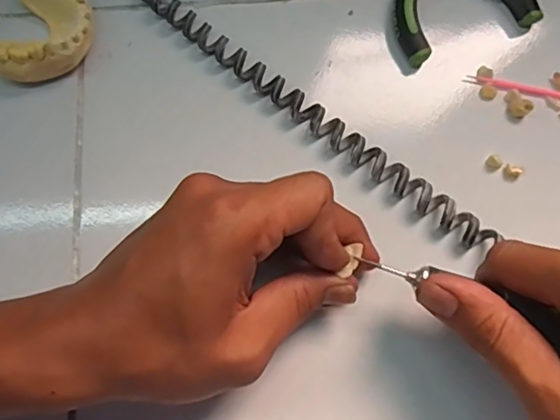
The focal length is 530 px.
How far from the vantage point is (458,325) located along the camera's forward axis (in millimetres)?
249

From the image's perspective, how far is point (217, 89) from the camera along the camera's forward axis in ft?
1.004

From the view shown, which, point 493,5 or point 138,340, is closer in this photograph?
point 138,340

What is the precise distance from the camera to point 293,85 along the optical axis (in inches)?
11.89

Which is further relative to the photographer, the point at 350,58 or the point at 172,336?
the point at 350,58

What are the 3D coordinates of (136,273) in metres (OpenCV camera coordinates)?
(-0.061, 0.026, 0.223)

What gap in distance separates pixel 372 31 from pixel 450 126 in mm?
74

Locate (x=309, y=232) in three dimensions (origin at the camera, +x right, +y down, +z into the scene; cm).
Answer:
(1.2, 0.8, 24.0)

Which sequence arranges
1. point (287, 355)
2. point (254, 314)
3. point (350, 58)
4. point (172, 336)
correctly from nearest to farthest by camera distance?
point (172, 336), point (254, 314), point (287, 355), point (350, 58)

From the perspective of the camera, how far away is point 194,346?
218 mm

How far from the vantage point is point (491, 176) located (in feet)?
1.031

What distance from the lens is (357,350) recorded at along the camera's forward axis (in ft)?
0.952

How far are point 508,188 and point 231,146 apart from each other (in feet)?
0.508

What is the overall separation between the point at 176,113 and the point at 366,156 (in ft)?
0.365

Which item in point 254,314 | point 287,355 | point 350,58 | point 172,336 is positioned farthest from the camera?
point 350,58

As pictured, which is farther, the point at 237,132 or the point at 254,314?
the point at 237,132

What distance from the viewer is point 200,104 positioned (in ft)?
0.999

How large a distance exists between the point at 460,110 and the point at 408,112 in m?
0.031

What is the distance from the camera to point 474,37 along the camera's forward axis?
328 mm

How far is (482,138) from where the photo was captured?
0.318 meters

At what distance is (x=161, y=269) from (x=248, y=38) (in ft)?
0.515

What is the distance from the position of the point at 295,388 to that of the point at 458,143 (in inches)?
6.34

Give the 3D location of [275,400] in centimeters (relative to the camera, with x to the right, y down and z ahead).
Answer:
(-0.4, 9.1, 28.1)
